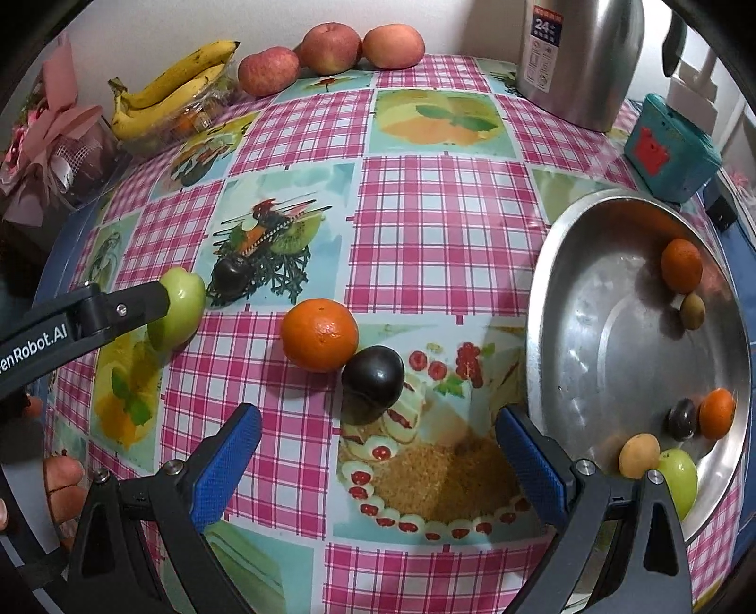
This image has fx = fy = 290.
> To centre the steel bowl at [613, 357] in the next shot, should the wrist yaw left or right?
right
> Where, right or left, would the green fruit at [166, 333] be in a top-bottom flipped copy of the picture?
left
